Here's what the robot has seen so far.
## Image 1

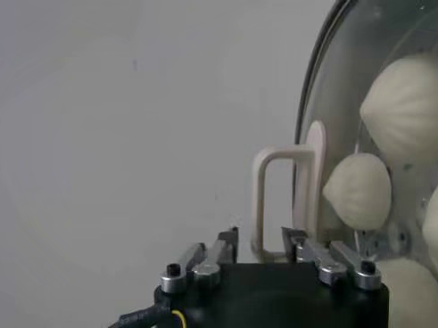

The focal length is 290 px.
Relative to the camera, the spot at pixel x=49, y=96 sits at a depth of 20.3 in.
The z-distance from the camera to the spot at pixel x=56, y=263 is 21.3 in.
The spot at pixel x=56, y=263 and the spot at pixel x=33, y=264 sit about 1.6 in from each other.
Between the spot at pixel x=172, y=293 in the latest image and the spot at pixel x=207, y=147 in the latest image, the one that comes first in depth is the spot at pixel x=172, y=293 in the latest image.
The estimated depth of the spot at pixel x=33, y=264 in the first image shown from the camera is 21.4 in.
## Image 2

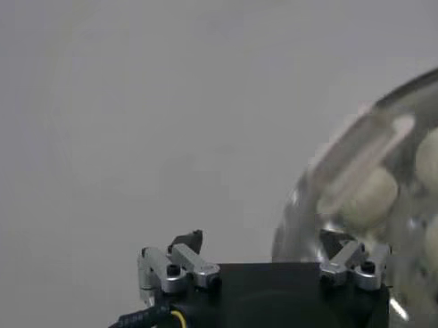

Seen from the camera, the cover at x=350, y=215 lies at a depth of 13.6 in.
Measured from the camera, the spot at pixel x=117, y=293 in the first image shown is 21.2 in away.
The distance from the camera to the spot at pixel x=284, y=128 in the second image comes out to 22.1 in.
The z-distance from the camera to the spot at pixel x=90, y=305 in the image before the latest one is 21.5 in.
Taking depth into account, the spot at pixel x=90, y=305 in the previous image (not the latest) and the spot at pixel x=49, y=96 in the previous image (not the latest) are 14.6 in apart.
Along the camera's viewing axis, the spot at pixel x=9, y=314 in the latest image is 23.5 in out.
